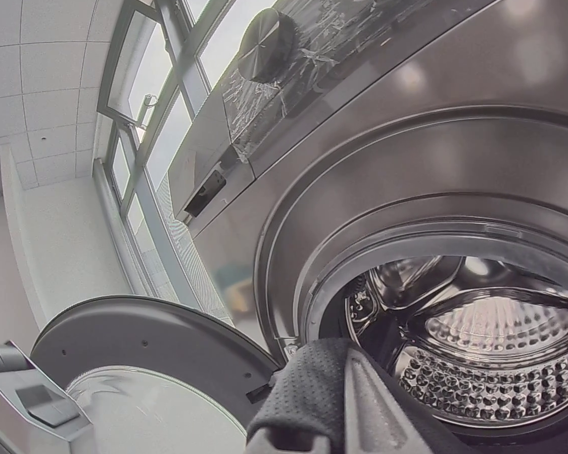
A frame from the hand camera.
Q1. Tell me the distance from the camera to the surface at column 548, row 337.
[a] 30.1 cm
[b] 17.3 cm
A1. a

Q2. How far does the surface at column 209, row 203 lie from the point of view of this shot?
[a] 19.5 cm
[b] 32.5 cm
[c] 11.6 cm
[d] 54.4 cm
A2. b

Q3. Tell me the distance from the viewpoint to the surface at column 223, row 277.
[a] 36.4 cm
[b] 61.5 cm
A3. a

